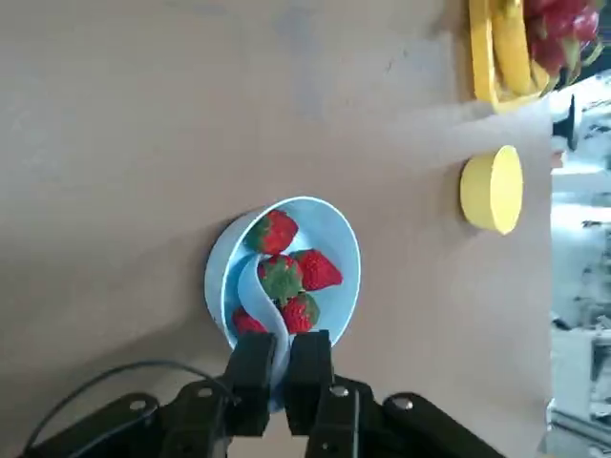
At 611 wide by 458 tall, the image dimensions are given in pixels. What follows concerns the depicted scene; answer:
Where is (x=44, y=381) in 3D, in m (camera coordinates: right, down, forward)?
(-0.137, 0.077, 0.190)

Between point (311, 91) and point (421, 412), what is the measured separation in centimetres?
26.6

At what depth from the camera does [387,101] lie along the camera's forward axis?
0.376m

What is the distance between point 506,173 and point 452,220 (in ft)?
0.399

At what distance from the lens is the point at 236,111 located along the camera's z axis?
0.257 m

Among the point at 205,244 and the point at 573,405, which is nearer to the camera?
the point at 205,244

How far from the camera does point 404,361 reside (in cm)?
43.2

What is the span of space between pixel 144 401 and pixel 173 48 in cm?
20.7

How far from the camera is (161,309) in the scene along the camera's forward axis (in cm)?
23.0

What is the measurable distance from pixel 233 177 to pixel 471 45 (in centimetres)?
42.1

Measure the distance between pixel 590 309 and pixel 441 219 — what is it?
5.583m

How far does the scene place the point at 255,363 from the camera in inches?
4.79

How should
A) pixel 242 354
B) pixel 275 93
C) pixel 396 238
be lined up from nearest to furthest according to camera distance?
pixel 242 354 < pixel 275 93 < pixel 396 238

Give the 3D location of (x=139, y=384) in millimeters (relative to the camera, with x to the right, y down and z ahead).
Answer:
(-103, 92, 224)

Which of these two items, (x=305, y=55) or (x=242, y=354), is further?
(x=305, y=55)

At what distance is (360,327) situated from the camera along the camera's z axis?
370 mm

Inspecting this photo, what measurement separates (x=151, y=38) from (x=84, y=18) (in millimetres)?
34

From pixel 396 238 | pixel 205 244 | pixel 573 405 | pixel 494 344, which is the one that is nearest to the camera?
pixel 205 244

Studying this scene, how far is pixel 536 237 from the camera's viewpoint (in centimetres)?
75.1

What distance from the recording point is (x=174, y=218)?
0.232 m

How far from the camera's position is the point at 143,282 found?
0.727ft

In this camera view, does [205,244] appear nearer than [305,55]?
Yes

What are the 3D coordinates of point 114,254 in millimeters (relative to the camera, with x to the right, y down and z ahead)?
(-111, 12, 209)
